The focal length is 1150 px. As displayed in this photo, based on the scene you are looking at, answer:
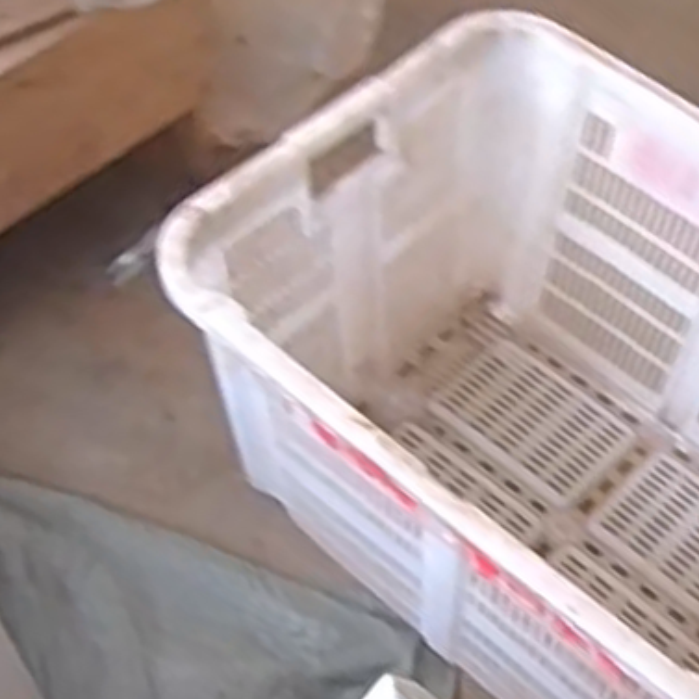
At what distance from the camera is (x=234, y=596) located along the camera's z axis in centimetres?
108.7

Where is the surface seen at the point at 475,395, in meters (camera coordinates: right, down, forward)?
(0.140, 0.053, 1.265)

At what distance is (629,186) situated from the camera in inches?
43.92

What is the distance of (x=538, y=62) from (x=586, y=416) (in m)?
0.375

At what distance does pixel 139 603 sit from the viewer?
109.3 cm

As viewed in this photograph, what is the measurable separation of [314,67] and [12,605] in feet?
2.277

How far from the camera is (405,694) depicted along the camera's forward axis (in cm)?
64.7

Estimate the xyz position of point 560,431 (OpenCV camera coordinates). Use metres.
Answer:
(0.231, 0.090, 1.236)

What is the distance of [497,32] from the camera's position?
43.59 inches

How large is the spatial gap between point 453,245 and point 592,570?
0.380m

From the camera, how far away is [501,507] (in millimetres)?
1184

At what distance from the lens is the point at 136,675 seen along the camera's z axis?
1.062 m

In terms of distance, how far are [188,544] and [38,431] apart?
0.845ft

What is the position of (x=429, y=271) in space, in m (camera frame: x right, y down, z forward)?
(0.089, -0.082, 1.270)

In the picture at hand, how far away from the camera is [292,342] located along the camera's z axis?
114.8cm

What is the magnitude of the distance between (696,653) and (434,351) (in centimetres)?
44.2

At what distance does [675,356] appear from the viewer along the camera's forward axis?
1.208 m

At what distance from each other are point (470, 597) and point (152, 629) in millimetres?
307
